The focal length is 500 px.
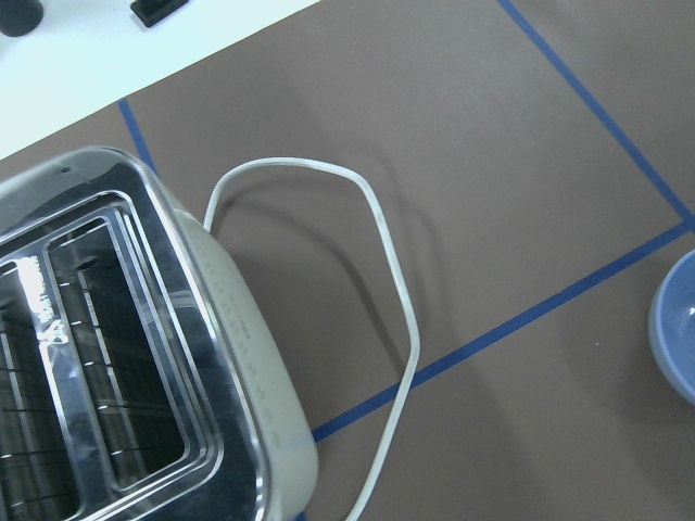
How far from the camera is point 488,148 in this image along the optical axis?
1.568 feet

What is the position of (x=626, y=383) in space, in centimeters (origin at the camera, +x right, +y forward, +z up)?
(22.2, 40.1, -9.7)

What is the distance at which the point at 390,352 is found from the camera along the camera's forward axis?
426 millimetres

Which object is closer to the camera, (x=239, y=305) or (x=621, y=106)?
(x=239, y=305)

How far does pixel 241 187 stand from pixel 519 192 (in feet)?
0.86

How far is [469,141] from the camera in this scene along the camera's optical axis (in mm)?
482

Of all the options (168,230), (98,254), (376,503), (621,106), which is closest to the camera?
(168,230)

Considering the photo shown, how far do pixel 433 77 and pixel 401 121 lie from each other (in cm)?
6.0

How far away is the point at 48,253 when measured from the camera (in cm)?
28.4

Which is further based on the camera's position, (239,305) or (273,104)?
(273,104)

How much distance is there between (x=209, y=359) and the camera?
251 millimetres

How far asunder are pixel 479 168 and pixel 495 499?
28.3 centimetres

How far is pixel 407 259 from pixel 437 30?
255 millimetres

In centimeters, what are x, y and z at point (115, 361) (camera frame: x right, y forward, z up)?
(-13.1, 28.5, -5.6)

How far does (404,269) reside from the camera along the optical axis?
1.470ft

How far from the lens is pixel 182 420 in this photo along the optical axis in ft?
0.80

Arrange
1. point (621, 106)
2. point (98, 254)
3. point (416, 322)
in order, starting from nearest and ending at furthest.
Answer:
point (98, 254)
point (416, 322)
point (621, 106)

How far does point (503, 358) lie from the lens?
1.365 ft

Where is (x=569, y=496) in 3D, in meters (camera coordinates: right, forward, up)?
(0.168, 0.380, -0.177)

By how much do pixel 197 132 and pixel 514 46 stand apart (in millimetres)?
335

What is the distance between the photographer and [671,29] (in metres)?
0.50

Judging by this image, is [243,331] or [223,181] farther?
[223,181]

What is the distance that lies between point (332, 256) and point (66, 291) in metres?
0.23
